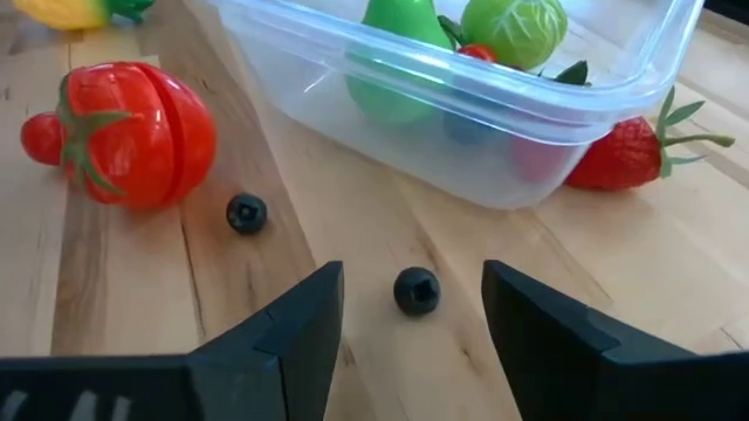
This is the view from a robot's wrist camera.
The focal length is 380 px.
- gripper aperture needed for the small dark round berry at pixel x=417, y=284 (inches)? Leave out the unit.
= 0.6
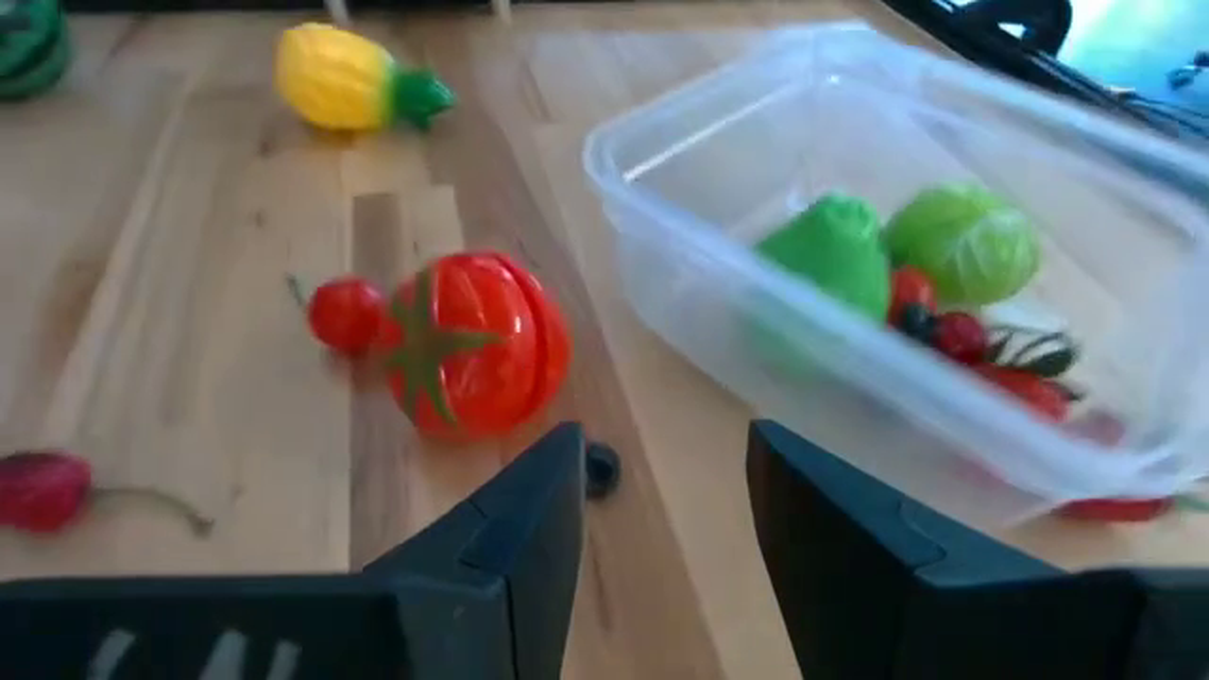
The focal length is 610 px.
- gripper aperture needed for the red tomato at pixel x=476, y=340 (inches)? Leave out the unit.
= 2.0
